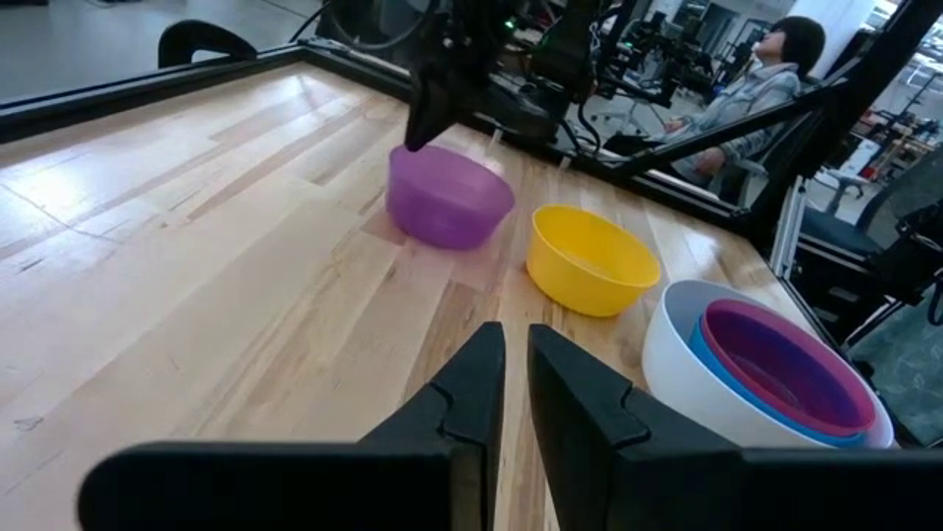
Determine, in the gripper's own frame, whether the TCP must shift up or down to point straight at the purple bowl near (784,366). Down
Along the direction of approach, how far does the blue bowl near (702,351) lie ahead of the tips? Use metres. 0.188 metres
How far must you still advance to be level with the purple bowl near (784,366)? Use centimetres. 23.4 centimetres
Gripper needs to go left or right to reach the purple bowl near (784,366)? Right
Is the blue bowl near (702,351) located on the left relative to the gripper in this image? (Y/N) N
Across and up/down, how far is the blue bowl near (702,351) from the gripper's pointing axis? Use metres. Right by 0.143 metres and down by 0.106 metres
